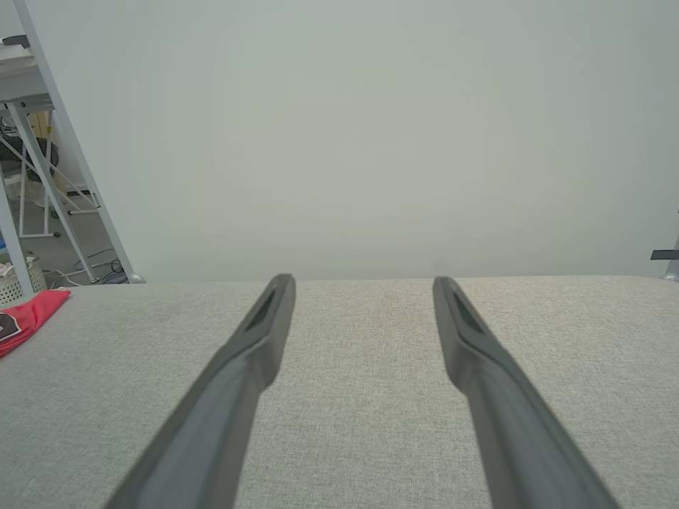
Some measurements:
Q1. Is the point at column 646, row 167 further away from the camera than the point at column 541, row 419?
A1. Yes

Q2. Is the point at column 100, row 478 further away from the camera than the point at column 302, row 348?
A2. No

Q3. Is the point at column 75, row 189 further away from the camera than the point at column 174, row 165?
A3. Yes

Q4. Quick one: depth of the point at column 72, row 20, in m? Answer in a sentence.
A4. The camera depth at the point at column 72, row 20 is 0.623 m.

Q5. Using depth, how far is the point at column 541, row 419 from the point at column 75, row 189, in m? Answer in a sentence.
A5. A straight line from the point at column 541, row 419 to the point at column 75, row 189 would be 3.479 m long.

Q6. how far away is the point at column 174, row 165 from the point at column 302, row 348
Give it in m. Answer in a sentence.
A6. In the real scene, the point at column 302, row 348 and the point at column 174, row 165 are separated by 0.548 m, point to point.

